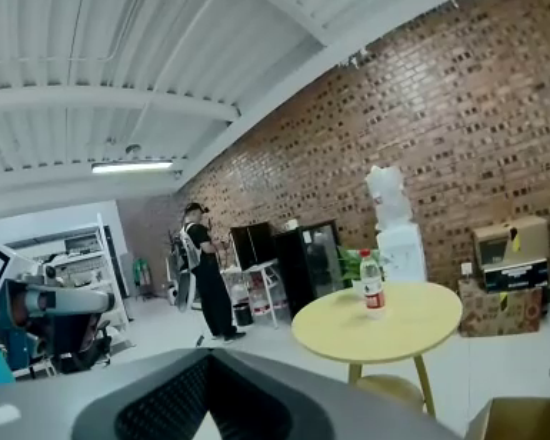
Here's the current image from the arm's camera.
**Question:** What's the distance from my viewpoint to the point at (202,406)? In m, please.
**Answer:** Close to 0.082 m.

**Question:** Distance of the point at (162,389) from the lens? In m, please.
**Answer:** Maybe 0.055 m.

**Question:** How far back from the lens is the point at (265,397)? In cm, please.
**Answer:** Roughly 6.4 cm from the viewpoint.

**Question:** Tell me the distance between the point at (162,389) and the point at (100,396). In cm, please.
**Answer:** Roughly 2.2 cm in a straight line.

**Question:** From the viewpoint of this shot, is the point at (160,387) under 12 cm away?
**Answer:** Yep.

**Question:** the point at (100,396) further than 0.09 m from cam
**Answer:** Nope.

